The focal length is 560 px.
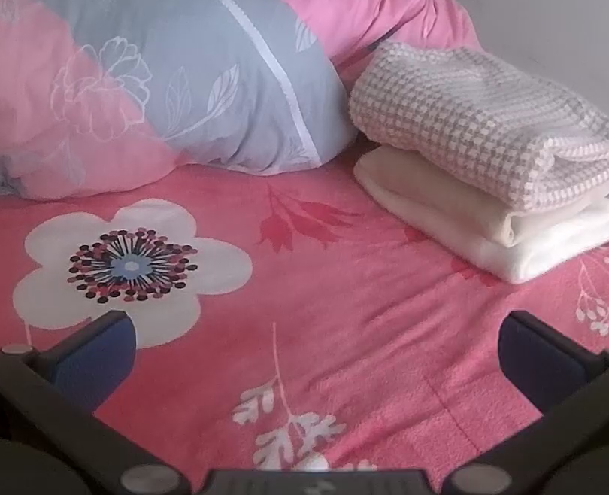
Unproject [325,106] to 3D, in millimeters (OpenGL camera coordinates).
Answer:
(28, 181, -711)

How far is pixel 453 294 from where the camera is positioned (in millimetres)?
552

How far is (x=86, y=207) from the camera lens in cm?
64.6

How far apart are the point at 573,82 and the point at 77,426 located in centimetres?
165.5

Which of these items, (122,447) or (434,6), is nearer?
(122,447)

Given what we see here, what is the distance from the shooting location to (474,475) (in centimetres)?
6.4

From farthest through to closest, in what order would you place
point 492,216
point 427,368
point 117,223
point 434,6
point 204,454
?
point 434,6 > point 117,223 > point 492,216 > point 427,368 > point 204,454

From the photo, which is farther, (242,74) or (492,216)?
(242,74)

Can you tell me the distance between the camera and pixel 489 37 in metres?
1.642

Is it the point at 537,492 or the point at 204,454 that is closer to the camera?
the point at 537,492

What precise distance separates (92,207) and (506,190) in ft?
1.539

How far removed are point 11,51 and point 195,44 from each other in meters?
0.210

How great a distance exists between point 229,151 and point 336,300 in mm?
262

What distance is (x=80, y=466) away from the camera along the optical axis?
0.066 metres

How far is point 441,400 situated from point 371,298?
148 millimetres

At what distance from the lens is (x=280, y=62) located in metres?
0.646

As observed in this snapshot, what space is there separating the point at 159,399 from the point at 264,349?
0.102m

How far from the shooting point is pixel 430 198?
0.626 meters

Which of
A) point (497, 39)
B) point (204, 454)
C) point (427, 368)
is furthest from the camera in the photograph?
point (497, 39)

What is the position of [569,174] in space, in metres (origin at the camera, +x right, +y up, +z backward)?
(0.280, 0.072, -0.545)

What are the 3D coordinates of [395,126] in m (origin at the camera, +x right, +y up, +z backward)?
(0.102, 0.135, -0.617)

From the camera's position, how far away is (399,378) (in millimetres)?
445

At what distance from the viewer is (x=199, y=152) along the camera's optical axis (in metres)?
0.674
